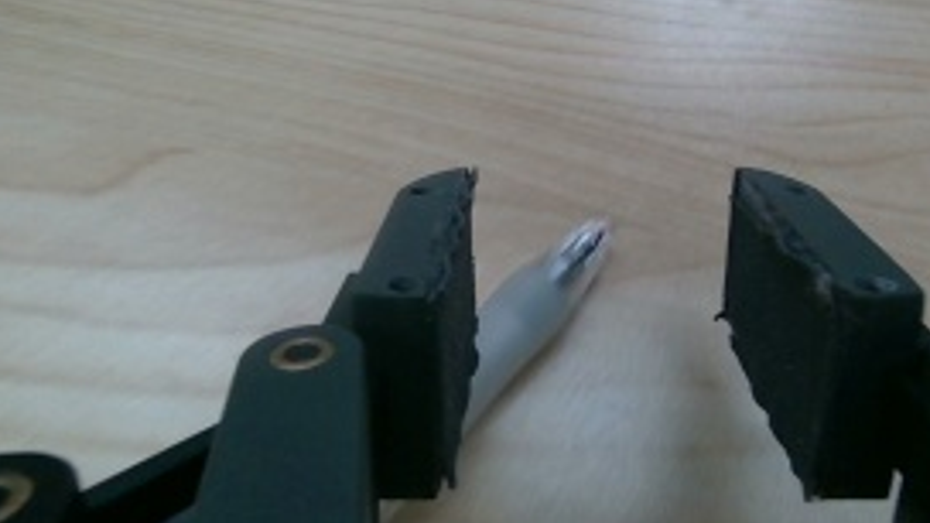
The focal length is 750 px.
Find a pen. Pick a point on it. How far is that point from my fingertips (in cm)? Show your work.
Where the fingertips would meet: at (600, 227), depth ≈ 11.2 cm
Pen: at (524, 312), depth ≈ 11.9 cm
Forward = object depth - fingertip depth = 11.9 - 11.2 = 0.7 cm
Right of the fingertips ≈ -1.2 cm
Down from the fingertips ≈ 1.4 cm
Straight-line distance = √(forward² + right² + down²) = √(0.7² + (-1.2)² + 1.4²) = 2.0 cm
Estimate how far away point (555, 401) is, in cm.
11.6
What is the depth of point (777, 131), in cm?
14.5
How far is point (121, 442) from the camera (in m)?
0.112
